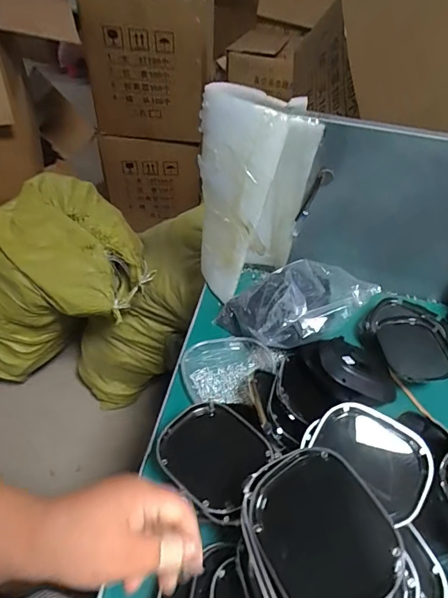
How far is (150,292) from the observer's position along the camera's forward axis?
1089mm

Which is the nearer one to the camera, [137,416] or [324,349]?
[324,349]

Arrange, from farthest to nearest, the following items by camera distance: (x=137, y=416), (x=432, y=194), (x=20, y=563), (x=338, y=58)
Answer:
(x=137, y=416) > (x=338, y=58) > (x=432, y=194) > (x=20, y=563)

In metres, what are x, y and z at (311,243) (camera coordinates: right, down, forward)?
(0.164, -0.102, 0.756)

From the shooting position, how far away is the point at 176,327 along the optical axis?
1.21 m

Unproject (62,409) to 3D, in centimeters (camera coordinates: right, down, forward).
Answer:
(-58.9, 40.4, 155.0)

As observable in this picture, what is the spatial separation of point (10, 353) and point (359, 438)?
47.72 inches

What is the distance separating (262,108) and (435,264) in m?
0.43

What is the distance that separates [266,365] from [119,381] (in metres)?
0.84

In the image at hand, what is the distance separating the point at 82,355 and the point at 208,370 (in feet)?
2.91

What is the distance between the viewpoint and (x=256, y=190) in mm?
634

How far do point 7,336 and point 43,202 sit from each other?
17.10 inches

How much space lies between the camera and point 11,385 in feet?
5.20

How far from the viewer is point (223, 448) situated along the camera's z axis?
595 mm

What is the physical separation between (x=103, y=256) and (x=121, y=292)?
0.352ft

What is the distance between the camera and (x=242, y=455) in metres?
0.59

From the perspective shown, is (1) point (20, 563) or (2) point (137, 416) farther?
(2) point (137, 416)

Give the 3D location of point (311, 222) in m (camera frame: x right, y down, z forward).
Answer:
(0.157, -0.134, 0.720)

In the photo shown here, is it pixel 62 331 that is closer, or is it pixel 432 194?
pixel 432 194

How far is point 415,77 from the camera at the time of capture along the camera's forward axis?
83.7 cm

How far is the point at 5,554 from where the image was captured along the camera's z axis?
0.28 meters

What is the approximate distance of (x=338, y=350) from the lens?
672 mm

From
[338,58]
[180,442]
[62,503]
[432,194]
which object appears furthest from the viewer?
[338,58]
